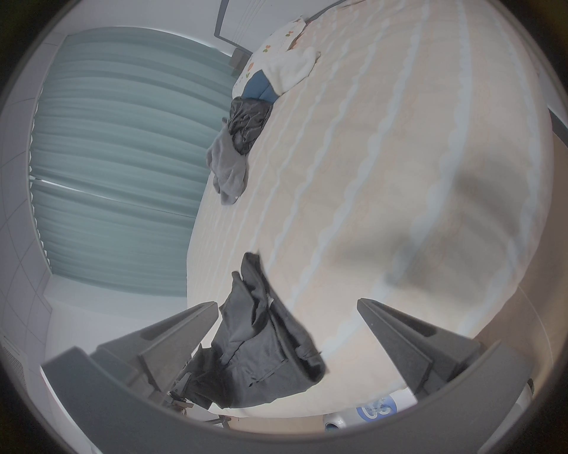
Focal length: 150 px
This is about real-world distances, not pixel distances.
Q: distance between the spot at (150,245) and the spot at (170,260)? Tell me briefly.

Roughly 35.8 cm.

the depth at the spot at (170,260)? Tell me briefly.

Roughly 175.3 cm.

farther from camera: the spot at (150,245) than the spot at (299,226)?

yes

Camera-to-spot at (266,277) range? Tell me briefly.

About 24.7 cm.

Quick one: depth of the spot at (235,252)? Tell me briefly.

Somewhere near 36.9 cm.

